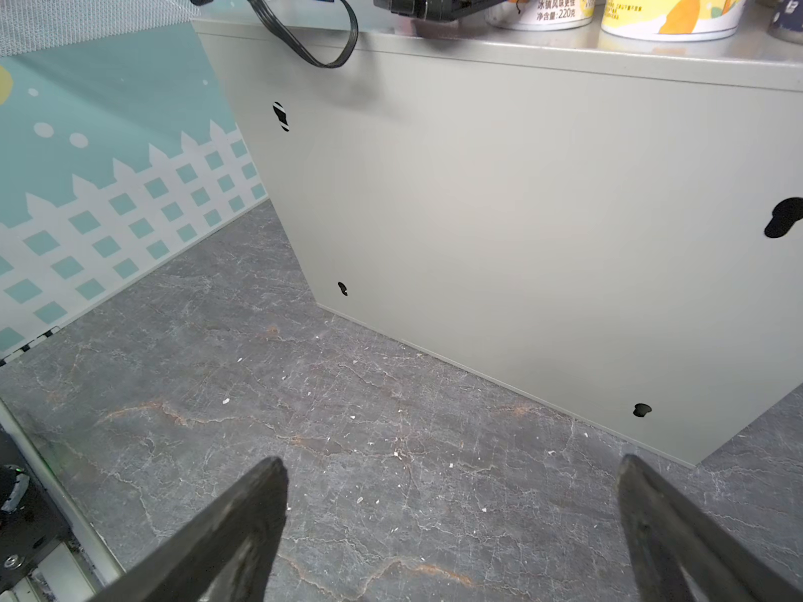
Looking through the wrist camera, the vertical separation between the gripper's forward line and the small round can near (x=795, y=23) is 12.2 cm up.
Measured sideways from the fingers, the position of the small round can near (x=795, y=23) is 17.6 cm to the right.
Counting only the direction the gripper points, the small round can near (x=795, y=23) is ahead of the jaw tips by 14.3 cm.
